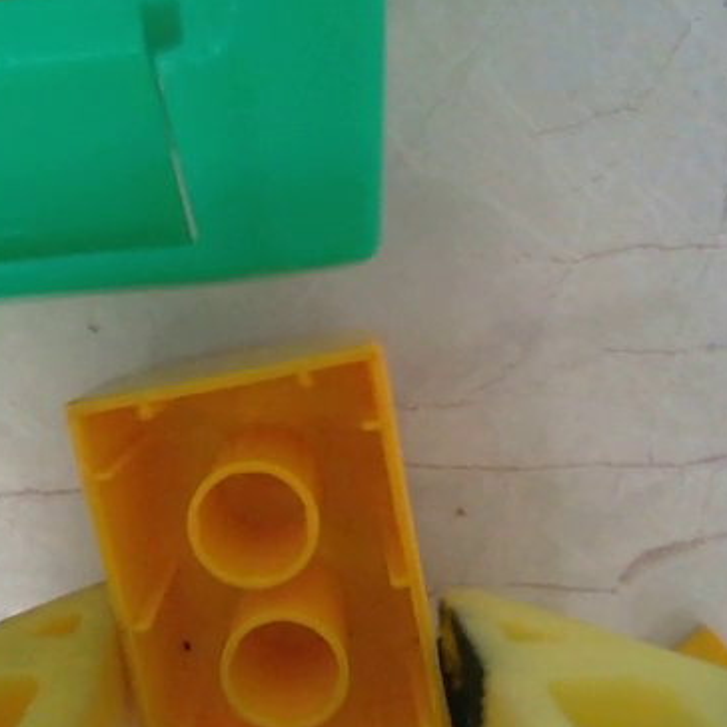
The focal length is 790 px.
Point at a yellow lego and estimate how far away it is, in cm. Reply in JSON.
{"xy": [266, 614], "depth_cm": 7.9}
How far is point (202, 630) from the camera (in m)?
0.09
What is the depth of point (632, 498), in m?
0.10
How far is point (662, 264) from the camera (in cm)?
9.5
